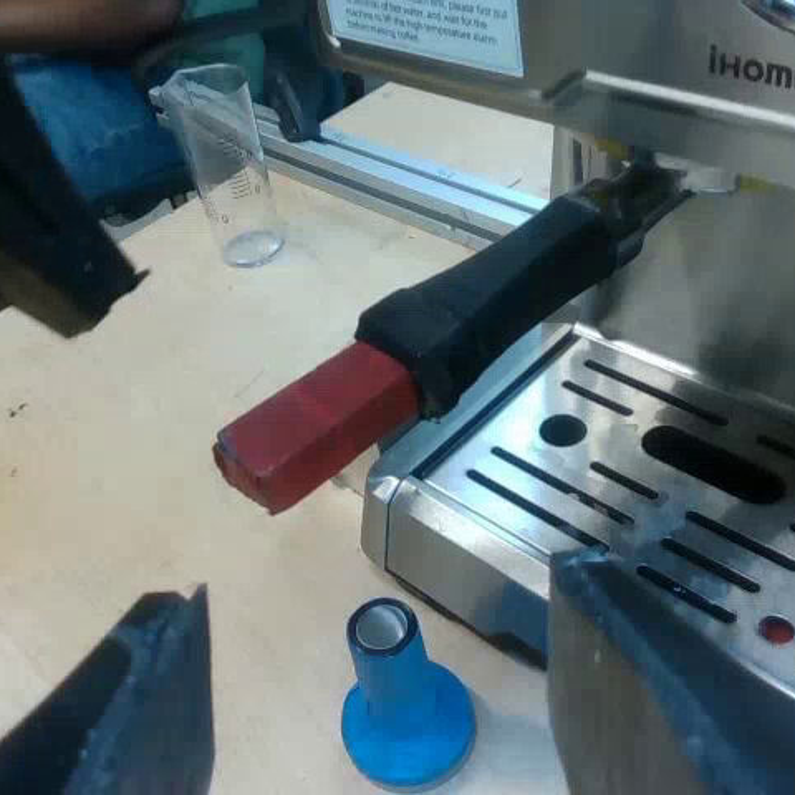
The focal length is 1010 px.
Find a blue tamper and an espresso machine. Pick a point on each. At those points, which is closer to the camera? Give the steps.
Blue tamper: pixel (406, 706), depth ≈ 35.6 cm
Espresso machine: pixel (742, 100), depth ≈ 21.3 cm
Compare the depths: 21.3 < 35.6
Answer: espresso machine
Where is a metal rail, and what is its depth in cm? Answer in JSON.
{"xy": [393, 176], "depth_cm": 64.8}
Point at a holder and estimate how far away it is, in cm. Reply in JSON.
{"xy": [507, 290], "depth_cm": 26.1}
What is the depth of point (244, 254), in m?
0.642
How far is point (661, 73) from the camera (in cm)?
22.4
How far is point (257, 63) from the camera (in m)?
1.239
